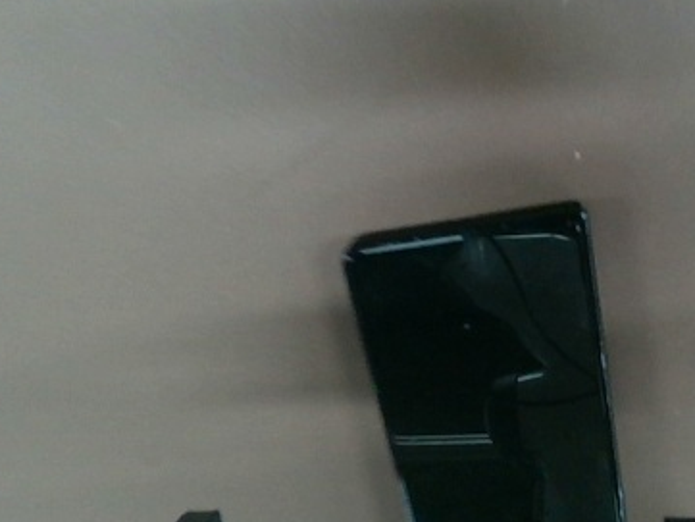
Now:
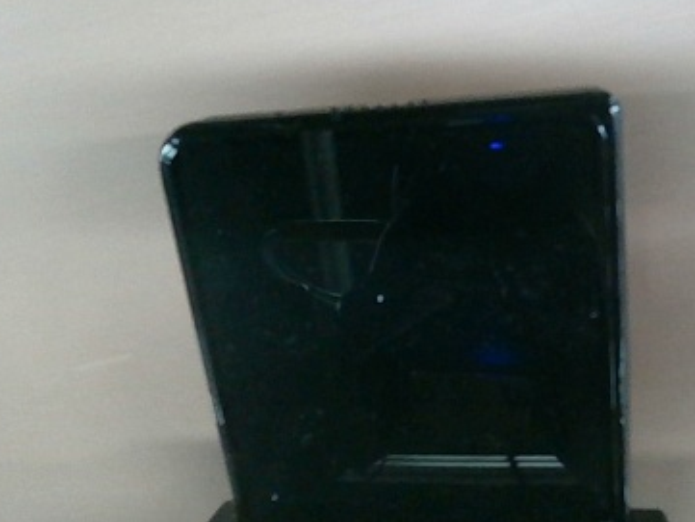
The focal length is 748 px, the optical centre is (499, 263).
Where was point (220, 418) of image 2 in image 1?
moved
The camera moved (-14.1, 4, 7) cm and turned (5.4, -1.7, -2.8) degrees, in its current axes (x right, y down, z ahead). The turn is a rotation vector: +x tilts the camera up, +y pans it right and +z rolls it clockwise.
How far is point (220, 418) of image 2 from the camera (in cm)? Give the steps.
Match in image 1: it moved, so can't triangulate
Depth ≈ 12.7 cm
